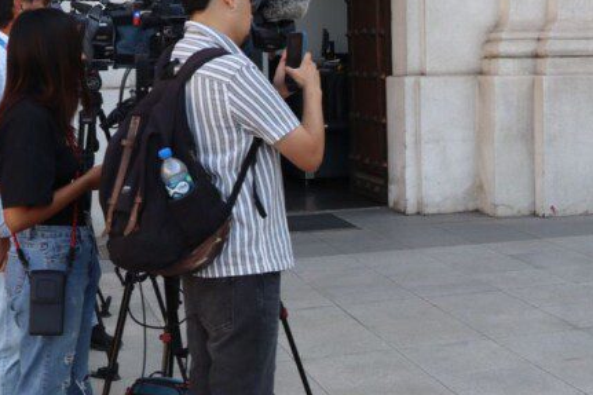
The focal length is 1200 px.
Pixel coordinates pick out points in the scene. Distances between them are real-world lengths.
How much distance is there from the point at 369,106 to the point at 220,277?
335 inches

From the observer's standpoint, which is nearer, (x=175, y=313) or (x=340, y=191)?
(x=175, y=313)

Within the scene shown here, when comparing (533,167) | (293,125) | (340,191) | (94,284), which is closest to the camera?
(293,125)

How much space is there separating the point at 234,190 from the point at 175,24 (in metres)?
1.13

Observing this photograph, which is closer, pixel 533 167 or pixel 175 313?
pixel 175 313

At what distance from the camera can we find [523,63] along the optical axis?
34.4 feet

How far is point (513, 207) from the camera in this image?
34.5 ft

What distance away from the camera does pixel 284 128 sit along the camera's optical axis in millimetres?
3305

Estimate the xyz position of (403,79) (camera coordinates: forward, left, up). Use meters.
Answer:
(10.76, -0.96, 1.06)

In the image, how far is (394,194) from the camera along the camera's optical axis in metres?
11.1

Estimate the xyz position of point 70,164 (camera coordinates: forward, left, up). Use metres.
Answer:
(3.91, 0.71, 0.10)

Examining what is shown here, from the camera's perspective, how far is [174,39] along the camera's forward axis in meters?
4.22

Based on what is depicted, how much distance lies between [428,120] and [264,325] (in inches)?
290

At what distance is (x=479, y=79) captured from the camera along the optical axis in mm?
10719

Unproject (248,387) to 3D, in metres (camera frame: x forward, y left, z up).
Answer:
(3.47, 0.14, -0.54)

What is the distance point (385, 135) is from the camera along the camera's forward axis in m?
11.3

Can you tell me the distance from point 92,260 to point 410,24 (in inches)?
275

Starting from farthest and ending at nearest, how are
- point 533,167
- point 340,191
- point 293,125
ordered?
1. point 340,191
2. point 533,167
3. point 293,125

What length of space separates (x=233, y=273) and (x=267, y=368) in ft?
1.06

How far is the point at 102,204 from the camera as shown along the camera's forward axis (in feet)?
11.4

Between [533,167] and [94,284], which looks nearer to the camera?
[94,284]

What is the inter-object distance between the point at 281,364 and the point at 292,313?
1.08 meters

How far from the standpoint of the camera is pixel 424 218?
1061cm
